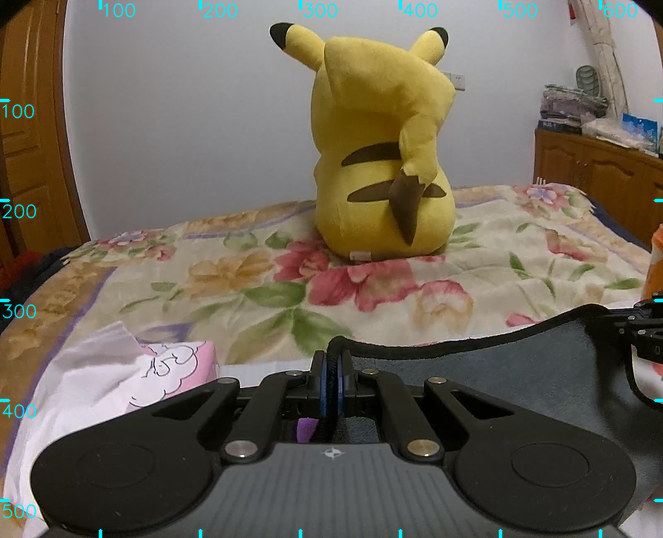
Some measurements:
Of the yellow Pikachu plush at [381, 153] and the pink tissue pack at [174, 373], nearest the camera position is the pink tissue pack.
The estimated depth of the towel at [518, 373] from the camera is 204 mm.
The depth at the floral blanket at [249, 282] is 435 mm.
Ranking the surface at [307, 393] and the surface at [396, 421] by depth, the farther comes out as the surface at [307, 393].
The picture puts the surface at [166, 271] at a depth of 468 mm.
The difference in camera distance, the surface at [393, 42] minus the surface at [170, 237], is 481 mm.
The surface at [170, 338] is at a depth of 327 mm.
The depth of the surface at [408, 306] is 357 mm.
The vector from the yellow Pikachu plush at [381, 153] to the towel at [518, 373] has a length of 334 mm.
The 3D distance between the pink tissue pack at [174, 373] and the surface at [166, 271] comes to 363 mm.
